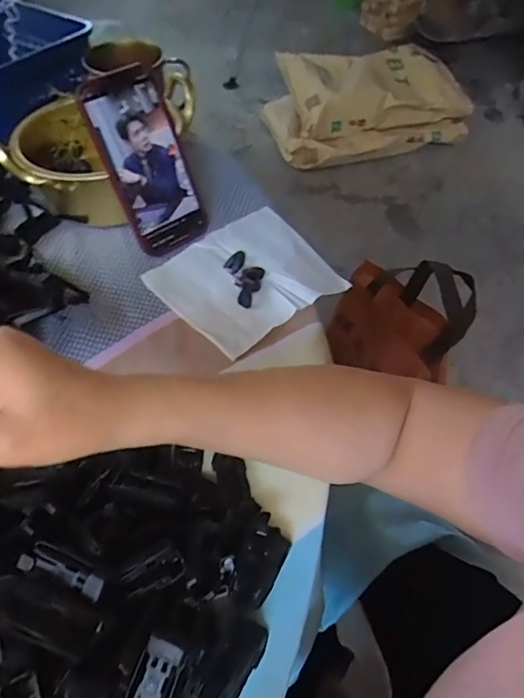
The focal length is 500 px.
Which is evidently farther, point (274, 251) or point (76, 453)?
point (274, 251)

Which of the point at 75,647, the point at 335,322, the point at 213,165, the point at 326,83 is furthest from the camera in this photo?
the point at 326,83

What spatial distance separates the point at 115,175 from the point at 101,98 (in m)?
0.06

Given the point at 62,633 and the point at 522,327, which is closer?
the point at 62,633

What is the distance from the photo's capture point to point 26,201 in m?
0.55

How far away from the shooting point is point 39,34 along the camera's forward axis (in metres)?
0.71

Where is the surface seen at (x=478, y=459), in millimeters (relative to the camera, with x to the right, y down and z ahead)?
(131, 67, 303)

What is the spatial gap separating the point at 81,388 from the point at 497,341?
5.048 ft

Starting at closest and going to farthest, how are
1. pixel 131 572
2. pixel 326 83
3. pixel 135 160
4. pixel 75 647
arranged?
pixel 75 647
pixel 131 572
pixel 135 160
pixel 326 83

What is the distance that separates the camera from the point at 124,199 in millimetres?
473

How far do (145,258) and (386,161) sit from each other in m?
1.80

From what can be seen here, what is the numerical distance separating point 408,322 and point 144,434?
62.3cm

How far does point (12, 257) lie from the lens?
497mm

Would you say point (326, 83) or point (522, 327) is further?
point (326, 83)

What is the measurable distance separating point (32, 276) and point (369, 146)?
1939mm

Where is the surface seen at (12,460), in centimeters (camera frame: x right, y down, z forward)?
(-11.3, 5.0, 22.5)

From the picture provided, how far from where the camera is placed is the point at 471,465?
306mm

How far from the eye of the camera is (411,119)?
2149 millimetres

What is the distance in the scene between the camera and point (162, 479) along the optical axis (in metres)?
0.32

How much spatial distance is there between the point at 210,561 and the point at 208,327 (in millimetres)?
206

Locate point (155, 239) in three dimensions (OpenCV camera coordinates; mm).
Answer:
(-106, -110, 500)

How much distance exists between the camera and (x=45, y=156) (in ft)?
1.87

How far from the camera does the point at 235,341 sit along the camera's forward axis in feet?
1.40
